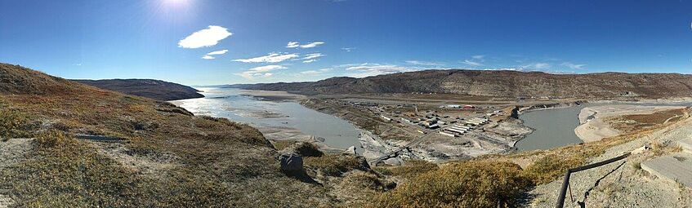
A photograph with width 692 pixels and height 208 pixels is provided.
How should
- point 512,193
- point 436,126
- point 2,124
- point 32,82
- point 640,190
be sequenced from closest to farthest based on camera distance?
point 640,190, point 512,193, point 2,124, point 32,82, point 436,126

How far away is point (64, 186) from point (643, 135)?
32.6 metres

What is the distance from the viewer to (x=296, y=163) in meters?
23.3

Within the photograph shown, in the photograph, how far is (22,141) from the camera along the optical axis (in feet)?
58.2

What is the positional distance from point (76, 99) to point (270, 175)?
25.7 m

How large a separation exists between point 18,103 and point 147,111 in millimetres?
9997

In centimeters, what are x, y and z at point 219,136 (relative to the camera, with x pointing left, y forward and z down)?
(1176, 2952, 304)

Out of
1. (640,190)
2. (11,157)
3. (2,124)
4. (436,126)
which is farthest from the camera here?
(436,126)

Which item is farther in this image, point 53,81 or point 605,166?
point 53,81

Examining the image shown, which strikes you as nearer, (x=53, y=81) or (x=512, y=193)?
(x=512, y=193)

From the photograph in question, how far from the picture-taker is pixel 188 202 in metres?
15.7

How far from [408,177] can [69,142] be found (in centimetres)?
2327

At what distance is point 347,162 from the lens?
92.7 feet

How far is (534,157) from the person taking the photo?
2997 cm

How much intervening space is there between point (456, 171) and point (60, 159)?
20.0m

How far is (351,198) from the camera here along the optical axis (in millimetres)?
20203

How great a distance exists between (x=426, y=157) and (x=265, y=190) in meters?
31.9

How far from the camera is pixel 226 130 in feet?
108

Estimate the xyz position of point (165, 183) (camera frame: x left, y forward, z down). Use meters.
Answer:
(9.60, 16.89, 4.26)

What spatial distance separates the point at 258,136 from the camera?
110 ft

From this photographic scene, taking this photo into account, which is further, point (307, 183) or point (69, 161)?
point (307, 183)

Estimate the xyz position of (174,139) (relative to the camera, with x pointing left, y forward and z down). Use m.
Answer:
(14.02, 25.97, 2.94)

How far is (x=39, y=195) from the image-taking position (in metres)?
12.5
